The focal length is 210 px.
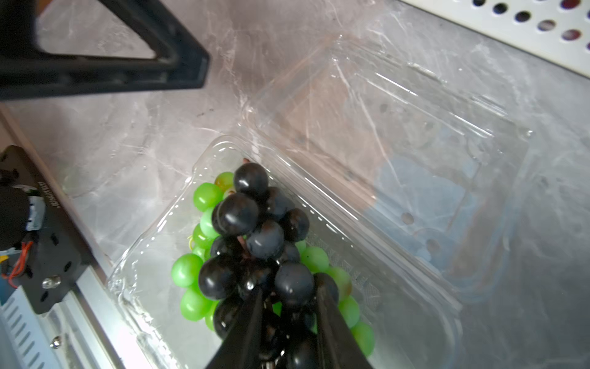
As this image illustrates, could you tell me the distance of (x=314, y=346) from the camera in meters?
0.086

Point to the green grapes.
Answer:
(185, 269)

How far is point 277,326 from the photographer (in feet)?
0.295

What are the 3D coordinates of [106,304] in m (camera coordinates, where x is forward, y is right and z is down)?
(0.200, -0.176, 0.112)

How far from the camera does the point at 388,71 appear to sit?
18.5 centimetres

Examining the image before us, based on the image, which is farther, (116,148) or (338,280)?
(116,148)

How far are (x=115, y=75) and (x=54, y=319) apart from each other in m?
0.274

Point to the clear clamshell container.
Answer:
(150,256)

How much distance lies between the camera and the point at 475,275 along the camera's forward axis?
0.144 meters

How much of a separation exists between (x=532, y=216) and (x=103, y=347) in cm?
36.4

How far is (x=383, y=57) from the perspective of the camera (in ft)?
0.621

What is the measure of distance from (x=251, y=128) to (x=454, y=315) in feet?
0.688

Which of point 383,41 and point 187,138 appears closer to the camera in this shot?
point 383,41

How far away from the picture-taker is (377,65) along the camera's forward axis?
0.189 metres

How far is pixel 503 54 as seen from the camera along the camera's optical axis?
16.8cm

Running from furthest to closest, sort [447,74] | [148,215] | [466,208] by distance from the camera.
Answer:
[148,215], [447,74], [466,208]

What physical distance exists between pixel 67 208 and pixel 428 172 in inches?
14.48

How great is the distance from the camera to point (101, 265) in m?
0.209

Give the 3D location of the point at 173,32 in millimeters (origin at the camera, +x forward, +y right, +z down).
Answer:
(79, -44, -53)
